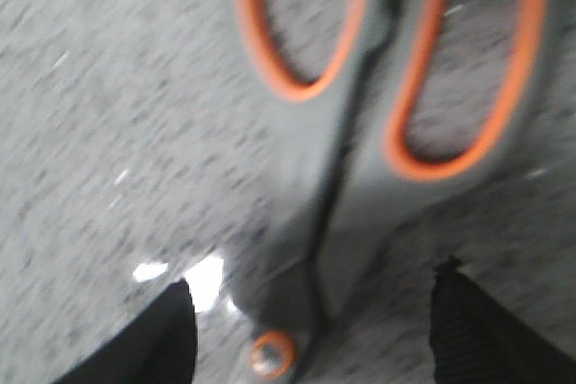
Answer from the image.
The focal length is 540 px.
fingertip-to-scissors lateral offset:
0.5cm to the right.
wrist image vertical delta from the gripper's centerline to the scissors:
1.3cm up.
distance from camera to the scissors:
13.8cm.
